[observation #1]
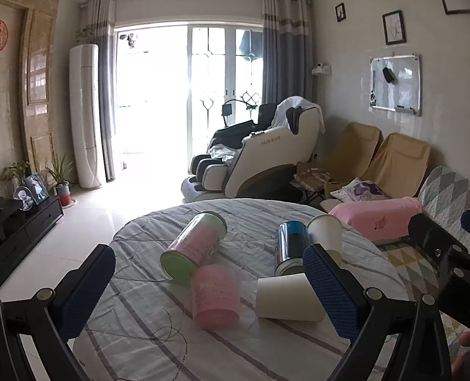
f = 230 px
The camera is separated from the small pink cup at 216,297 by 0.24 metres.
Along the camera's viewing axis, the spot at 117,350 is 0.19 metres out.
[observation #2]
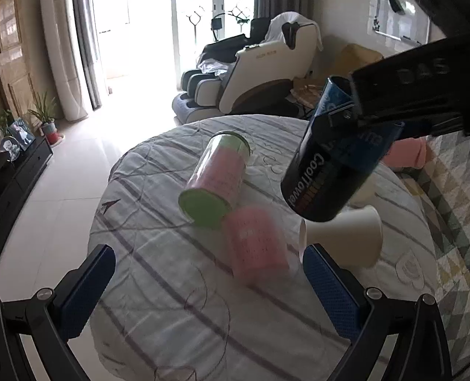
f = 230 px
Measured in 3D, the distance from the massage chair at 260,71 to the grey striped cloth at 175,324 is 1.78 metres.
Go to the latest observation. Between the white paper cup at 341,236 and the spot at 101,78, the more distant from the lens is the spot at 101,78.
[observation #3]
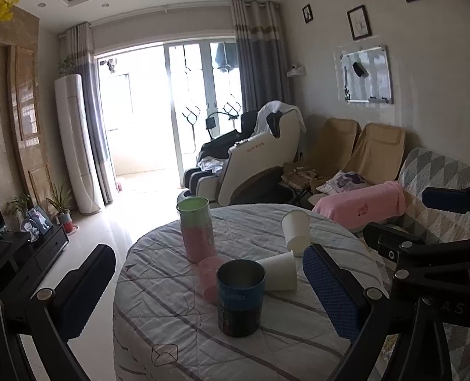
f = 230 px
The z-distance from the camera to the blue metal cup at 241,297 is 0.26 metres.
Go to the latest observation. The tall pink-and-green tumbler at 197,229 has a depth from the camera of 0.44 metres.
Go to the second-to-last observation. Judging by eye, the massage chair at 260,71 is 1.59 metres from the camera.
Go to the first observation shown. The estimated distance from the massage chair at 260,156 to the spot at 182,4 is 2.20 metres.
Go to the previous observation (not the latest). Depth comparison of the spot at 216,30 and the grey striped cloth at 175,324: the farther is the spot at 216,30.
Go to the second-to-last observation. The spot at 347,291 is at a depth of 0.07 metres.
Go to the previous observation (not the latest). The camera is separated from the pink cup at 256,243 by 0.21 metres.
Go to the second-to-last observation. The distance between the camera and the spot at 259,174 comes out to 0.36 metres.
